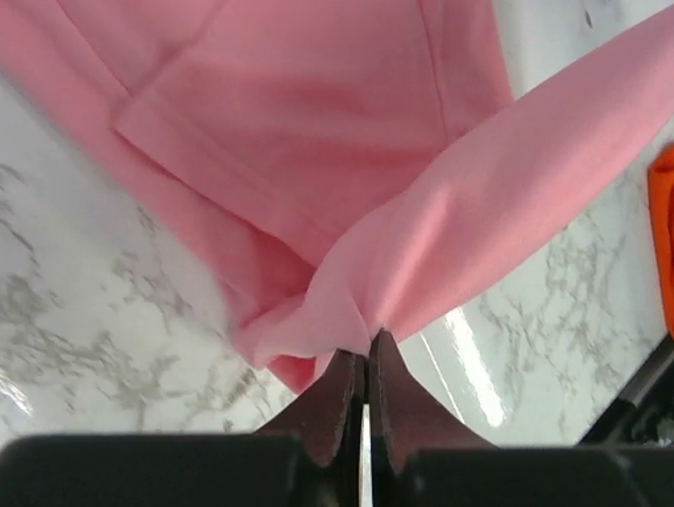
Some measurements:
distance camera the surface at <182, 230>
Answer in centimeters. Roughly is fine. 25
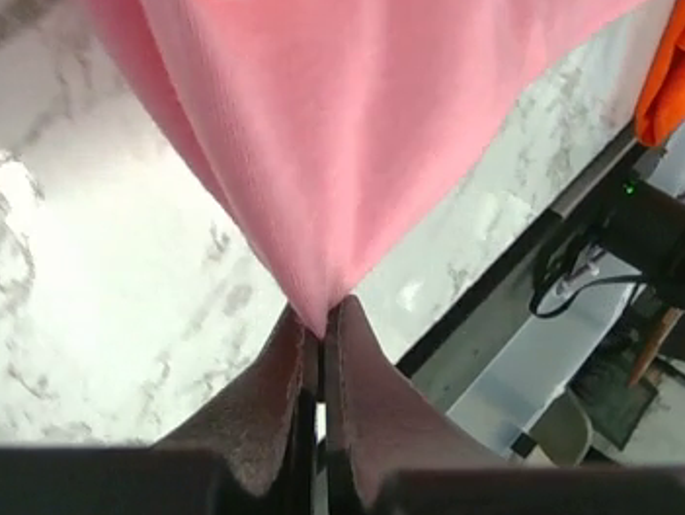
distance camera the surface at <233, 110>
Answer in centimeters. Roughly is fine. 12
